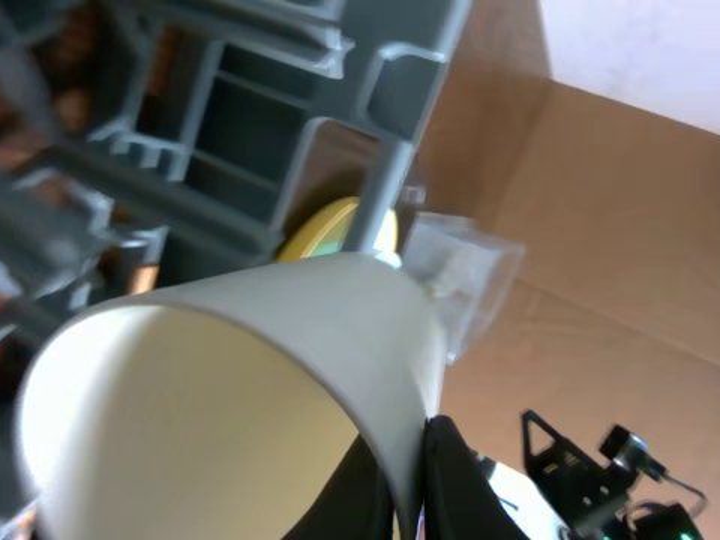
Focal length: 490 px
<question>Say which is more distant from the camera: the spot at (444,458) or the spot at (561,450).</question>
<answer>spot at (561,450)</answer>
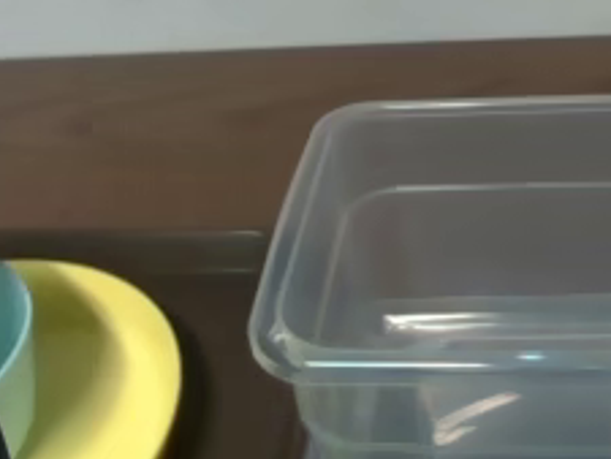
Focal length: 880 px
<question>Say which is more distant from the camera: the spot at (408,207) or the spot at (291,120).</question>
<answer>spot at (291,120)</answer>
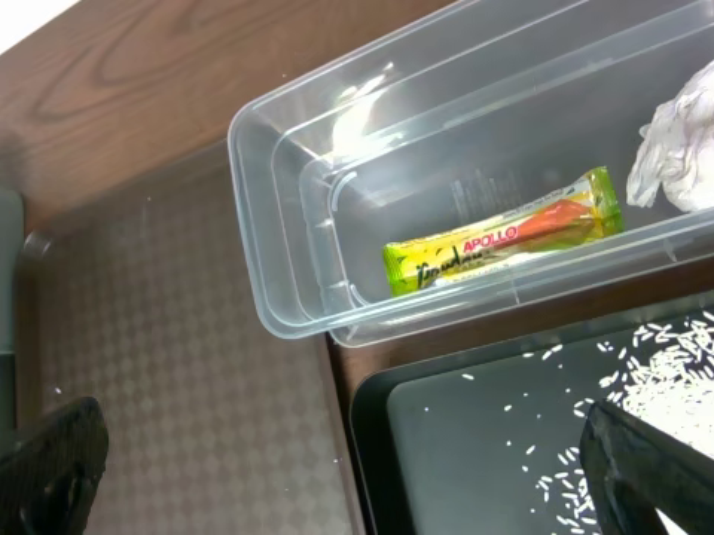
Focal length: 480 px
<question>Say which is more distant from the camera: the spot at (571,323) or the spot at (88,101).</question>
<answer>spot at (88,101)</answer>
